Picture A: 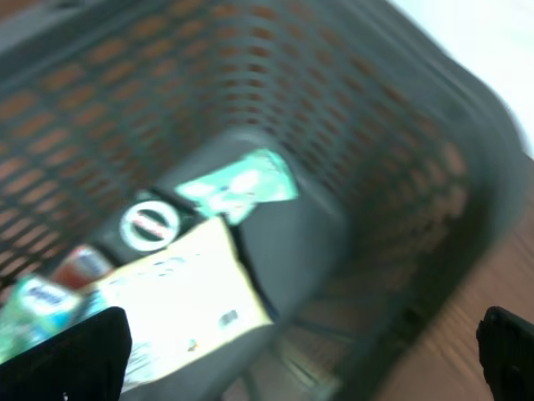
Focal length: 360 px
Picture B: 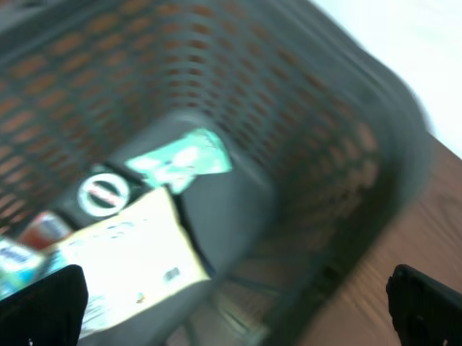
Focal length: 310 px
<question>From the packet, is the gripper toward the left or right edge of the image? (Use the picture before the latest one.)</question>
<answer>Right.</answer>
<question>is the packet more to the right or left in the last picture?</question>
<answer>Left.</answer>
